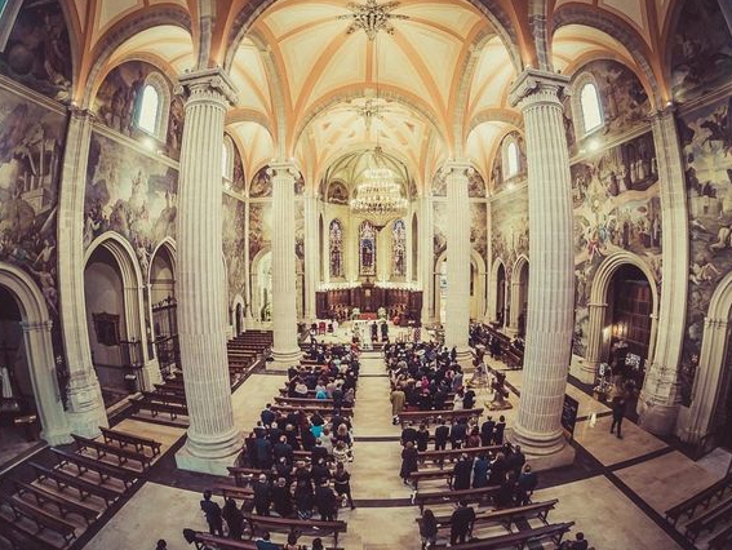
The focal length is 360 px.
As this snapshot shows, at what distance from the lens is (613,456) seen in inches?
342

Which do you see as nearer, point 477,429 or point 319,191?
point 477,429

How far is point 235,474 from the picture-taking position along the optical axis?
7.14 metres

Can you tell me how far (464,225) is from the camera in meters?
14.7

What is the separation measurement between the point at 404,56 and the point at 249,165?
12206 millimetres

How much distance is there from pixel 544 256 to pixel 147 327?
13427 millimetres

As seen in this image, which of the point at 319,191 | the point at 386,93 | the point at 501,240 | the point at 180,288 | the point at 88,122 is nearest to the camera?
the point at 180,288

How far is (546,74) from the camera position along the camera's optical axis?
7771mm

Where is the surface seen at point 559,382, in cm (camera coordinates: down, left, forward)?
(232, -414, 789)

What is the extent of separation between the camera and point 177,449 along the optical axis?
887cm

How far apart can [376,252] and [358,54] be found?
18.3 metres

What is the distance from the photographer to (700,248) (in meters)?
9.60

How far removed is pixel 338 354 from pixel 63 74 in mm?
11954

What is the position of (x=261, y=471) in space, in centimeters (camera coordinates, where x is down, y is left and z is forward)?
(371, 197, 674)

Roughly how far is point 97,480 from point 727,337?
15.1 meters

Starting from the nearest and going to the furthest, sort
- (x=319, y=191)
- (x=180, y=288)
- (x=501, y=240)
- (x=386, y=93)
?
(x=180, y=288)
(x=386, y=93)
(x=501, y=240)
(x=319, y=191)

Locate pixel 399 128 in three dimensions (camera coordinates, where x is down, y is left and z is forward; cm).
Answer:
(-894, -203, 2255)

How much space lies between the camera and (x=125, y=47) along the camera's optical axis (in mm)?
10453

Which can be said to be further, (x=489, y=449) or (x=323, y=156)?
(x=323, y=156)

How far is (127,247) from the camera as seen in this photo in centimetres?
1226

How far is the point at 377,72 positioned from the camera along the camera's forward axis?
14.7 metres

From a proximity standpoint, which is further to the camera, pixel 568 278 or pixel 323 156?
pixel 323 156

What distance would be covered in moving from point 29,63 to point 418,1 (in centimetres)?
1014
